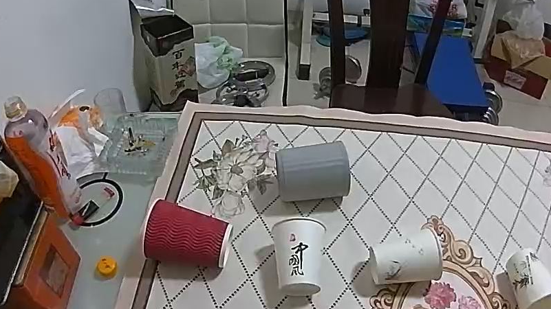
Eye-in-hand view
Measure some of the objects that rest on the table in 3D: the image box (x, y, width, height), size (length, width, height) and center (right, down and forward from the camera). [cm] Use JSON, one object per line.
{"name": "white paper cup", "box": [369, 228, 73, 57], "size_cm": [9.3, 5.8, 6.9], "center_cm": [17.4, 14.7, 54.3]}
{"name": "white paper cup", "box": [272, 217, 54, 78], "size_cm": [9.1, 6.4, 6.6], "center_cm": [3.2, 14.3, 55.0]}
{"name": "red paper cup", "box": [143, 199, 88, 69], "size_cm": [11.0, 6.5, 8.4], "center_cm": [-11.6, 11.9, 56.3]}
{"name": "gray cup", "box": [276, 141, 75, 61], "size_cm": [10.3, 5.7, 8.3], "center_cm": [5.6, 3.8, 64.1]}

